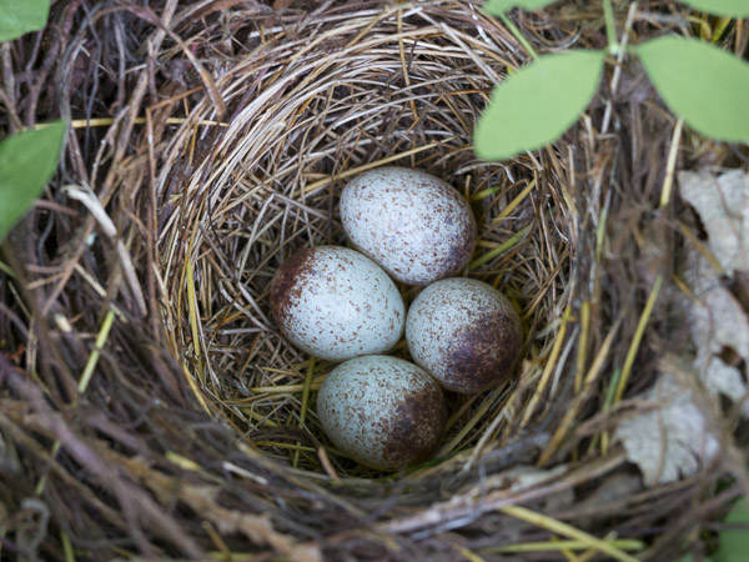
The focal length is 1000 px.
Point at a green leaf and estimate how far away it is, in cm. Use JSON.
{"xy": [537, 104], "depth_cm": 11.7}
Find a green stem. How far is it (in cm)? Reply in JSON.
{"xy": [518, 35], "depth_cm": 14.3}
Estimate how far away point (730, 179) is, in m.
0.130
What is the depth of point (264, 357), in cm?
18.3
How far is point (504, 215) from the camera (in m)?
0.181
